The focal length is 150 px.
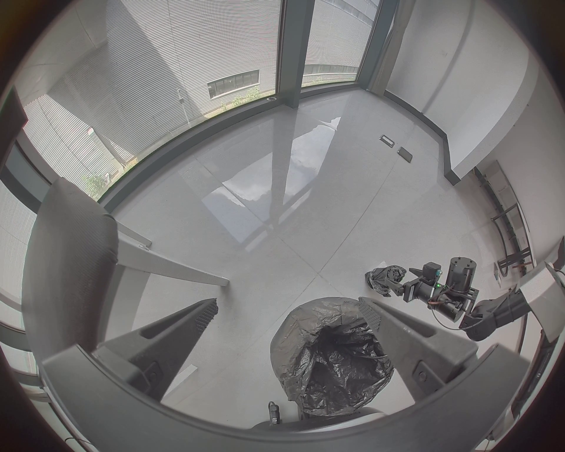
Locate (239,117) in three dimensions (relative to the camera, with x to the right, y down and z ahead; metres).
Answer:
(-0.257, -0.671, 0.790)

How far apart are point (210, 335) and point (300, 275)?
1.203 feet

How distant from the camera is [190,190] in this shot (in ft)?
1.978

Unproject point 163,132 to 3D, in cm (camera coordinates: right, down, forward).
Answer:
(-61.2, -49.2, 58.3)

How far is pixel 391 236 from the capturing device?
23.41 inches

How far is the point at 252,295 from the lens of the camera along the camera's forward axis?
0.469 metres

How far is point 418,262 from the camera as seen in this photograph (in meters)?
0.553

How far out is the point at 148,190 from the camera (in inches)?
23.10

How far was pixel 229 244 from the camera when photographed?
530mm

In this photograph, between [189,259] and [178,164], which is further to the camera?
[178,164]

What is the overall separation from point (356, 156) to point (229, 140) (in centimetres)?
72.4

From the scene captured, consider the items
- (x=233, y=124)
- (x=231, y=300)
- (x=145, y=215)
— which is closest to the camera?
(x=231, y=300)

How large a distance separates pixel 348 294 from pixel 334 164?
0.615 m

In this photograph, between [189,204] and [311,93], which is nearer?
[189,204]

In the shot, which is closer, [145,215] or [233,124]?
[145,215]

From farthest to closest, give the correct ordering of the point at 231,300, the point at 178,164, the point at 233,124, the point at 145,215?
the point at 233,124, the point at 178,164, the point at 145,215, the point at 231,300

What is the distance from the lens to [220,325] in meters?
0.419

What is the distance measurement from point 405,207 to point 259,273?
0.801m

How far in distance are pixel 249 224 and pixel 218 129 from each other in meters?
0.632

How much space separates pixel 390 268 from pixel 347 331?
265 mm

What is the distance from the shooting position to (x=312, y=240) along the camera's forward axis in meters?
0.562

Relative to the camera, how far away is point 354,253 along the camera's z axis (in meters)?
0.554

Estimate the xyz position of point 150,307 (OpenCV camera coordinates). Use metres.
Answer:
(-0.480, 0.291, 0.404)
